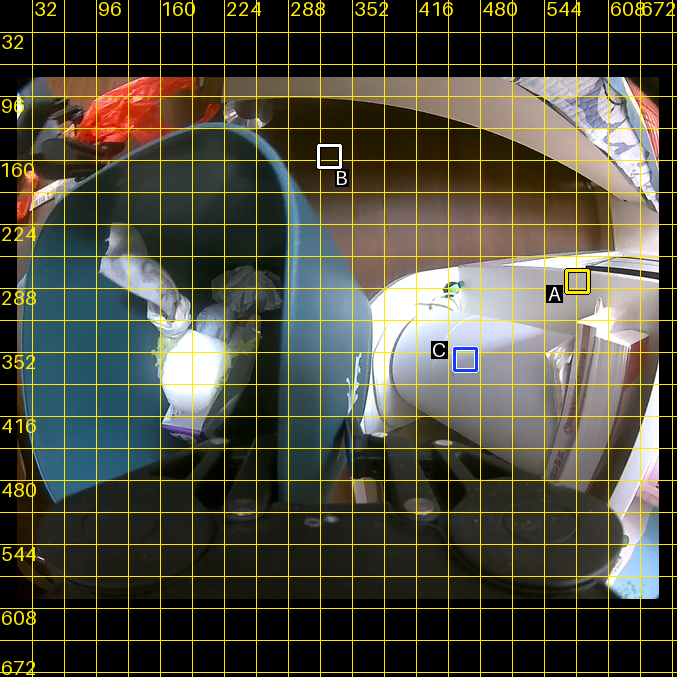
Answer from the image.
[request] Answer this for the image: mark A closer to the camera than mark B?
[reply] Yep.
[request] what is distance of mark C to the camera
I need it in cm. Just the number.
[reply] 29.7
